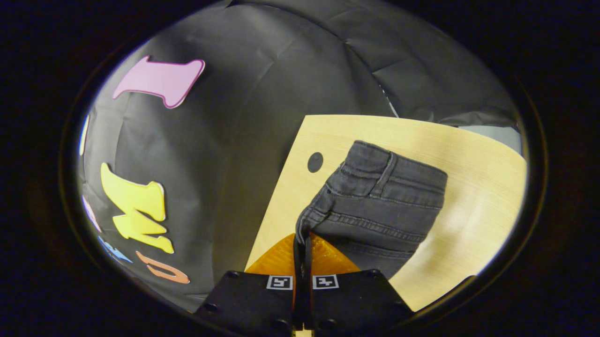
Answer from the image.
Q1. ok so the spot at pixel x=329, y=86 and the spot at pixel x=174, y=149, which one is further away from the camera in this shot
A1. spot at pixel x=329, y=86

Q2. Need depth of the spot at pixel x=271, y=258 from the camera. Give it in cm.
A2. 9.1

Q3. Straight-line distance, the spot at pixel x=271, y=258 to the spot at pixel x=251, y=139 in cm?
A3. 40.8

